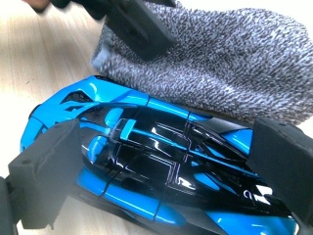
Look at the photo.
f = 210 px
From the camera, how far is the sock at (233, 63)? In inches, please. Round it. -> 5
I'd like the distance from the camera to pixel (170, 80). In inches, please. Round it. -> 5
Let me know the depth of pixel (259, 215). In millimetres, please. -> 91
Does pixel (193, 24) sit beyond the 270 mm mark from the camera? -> no
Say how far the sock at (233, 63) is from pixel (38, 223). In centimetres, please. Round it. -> 11
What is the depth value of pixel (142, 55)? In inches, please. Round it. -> 5
